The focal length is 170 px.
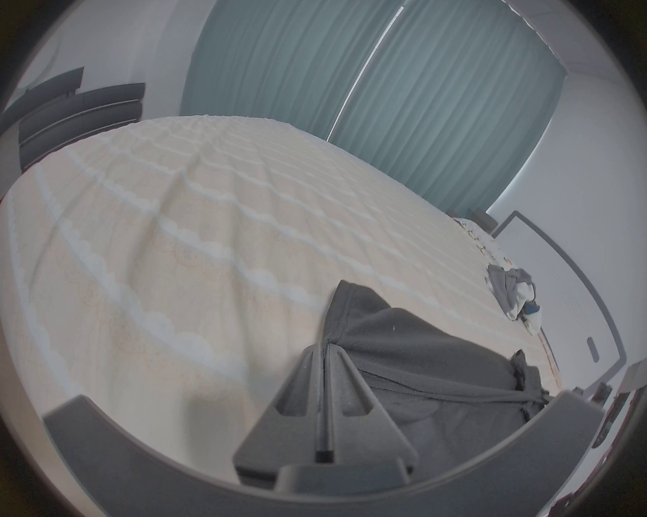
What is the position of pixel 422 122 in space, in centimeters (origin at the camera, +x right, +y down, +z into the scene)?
(79.6, -107.8, 104.5)

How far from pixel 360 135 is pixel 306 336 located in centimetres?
155.7

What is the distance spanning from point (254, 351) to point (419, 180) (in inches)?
67.90

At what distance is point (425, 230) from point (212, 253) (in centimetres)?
55.1

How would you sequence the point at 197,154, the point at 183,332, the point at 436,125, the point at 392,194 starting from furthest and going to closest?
the point at 436,125, the point at 392,194, the point at 197,154, the point at 183,332

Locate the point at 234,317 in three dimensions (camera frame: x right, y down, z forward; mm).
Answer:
(-60, 41, 109)

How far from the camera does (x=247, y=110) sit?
117.0 cm

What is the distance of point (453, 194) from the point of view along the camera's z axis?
1361mm

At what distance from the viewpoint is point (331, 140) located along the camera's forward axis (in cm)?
128.3

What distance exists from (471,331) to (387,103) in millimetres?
1553

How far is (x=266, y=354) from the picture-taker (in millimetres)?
103

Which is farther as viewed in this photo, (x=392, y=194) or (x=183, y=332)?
(x=392, y=194)

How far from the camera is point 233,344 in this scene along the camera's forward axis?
9.8 cm

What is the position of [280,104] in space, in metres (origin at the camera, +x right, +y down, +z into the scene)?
(-0.340, -1.268, 1.131)

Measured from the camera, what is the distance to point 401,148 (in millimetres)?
1222

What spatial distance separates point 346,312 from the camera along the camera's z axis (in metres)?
0.14

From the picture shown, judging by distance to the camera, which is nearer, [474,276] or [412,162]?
[474,276]

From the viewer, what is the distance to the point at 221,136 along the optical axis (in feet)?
1.11

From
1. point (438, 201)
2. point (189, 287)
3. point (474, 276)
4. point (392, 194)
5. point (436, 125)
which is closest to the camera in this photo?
point (189, 287)

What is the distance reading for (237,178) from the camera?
22.9 centimetres

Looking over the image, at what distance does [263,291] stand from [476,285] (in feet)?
1.83

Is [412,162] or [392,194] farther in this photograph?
[412,162]

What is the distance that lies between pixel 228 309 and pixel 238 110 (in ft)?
6.08
